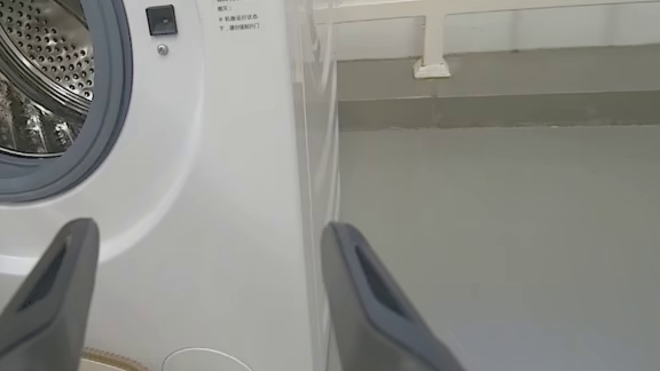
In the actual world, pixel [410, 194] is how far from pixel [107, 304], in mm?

approx. 608 millimeters

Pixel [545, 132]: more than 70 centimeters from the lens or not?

yes

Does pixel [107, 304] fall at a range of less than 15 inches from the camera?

no

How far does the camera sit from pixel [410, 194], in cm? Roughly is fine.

approx. 102 centimeters

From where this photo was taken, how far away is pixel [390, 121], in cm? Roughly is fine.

approx. 118 centimeters

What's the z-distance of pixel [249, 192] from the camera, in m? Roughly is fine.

approx. 0.45 meters

